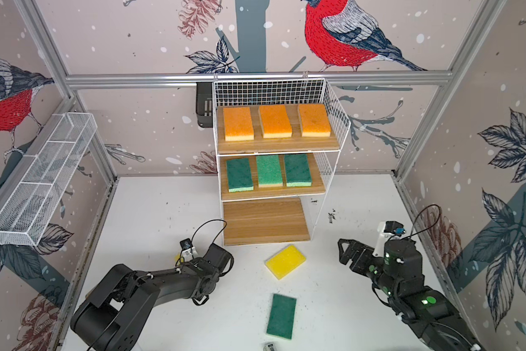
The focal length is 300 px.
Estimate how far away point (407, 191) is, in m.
1.235
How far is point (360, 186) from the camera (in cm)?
119.4
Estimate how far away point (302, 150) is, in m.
0.722
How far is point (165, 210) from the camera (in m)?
1.144
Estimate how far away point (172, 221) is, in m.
1.100
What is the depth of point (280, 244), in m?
1.020
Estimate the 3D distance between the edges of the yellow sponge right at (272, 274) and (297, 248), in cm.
12.1
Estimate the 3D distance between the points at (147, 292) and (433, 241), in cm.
102.2
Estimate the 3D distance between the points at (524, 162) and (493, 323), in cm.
43.3
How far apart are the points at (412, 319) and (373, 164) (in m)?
0.822
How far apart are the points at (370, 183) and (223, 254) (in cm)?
72.7
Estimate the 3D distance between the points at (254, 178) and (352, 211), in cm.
46.5
